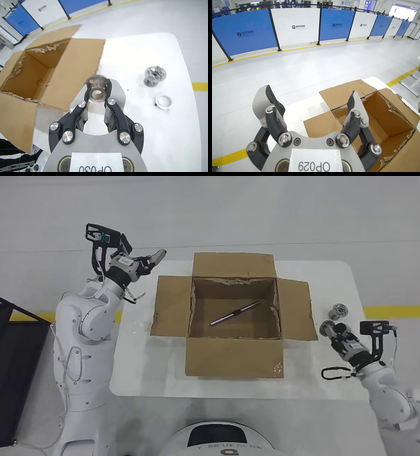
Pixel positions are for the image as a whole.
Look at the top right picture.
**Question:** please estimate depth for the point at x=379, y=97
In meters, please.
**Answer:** 0.395 m

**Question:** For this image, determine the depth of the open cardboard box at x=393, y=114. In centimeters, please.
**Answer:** 34.6 cm

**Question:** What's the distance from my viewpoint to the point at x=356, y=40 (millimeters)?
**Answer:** 3426 mm

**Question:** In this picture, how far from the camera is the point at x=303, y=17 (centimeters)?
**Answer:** 210.3 cm

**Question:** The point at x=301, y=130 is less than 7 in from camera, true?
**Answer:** no

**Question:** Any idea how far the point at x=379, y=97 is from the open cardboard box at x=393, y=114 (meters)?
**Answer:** 0.098 m

